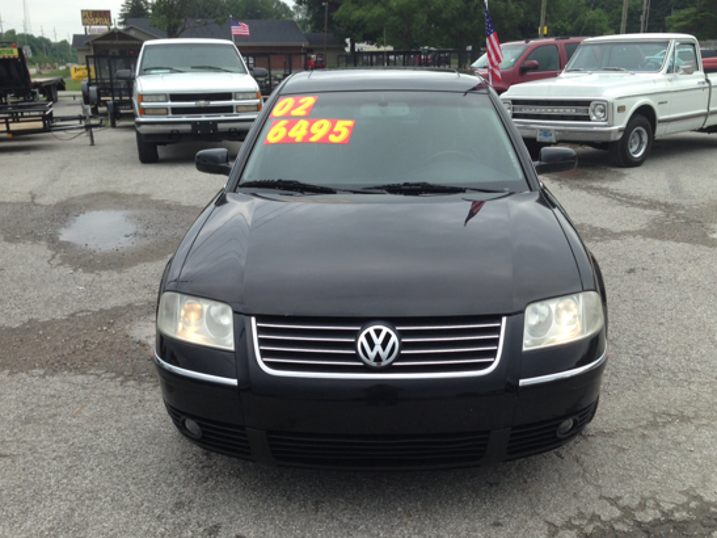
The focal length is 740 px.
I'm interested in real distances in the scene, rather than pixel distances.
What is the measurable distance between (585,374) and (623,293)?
302 cm

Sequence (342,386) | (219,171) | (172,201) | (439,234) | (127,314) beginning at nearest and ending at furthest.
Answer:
(342,386) < (439,234) < (219,171) < (127,314) < (172,201)

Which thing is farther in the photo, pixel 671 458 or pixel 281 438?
pixel 671 458

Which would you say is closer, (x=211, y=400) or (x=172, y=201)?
(x=211, y=400)

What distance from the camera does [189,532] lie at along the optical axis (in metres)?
2.76

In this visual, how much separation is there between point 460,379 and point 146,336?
2832 mm

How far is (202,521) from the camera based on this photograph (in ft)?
9.27

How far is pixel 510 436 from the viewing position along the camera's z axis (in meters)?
2.68

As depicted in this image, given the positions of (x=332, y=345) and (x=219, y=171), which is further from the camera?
(x=219, y=171)

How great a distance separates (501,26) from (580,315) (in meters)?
50.9

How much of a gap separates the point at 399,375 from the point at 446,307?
30 cm

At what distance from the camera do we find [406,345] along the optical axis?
101 inches

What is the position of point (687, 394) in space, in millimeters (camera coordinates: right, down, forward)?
(1739, 661, 3841)

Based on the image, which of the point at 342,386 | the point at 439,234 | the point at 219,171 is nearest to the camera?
the point at 342,386

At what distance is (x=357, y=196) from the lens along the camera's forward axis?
3564 millimetres

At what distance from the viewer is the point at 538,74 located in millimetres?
16274

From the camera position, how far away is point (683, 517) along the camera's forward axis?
2771 millimetres

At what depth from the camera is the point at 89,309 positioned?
538 centimetres

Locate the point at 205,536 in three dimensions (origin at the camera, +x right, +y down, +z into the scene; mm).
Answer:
(-566, 986, 2737)

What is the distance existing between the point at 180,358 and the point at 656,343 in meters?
3.07

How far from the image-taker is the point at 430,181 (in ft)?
12.2

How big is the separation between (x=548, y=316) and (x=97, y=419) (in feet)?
7.55

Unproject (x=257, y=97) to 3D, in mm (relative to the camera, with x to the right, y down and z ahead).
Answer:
(-1693, -2874, 12497)
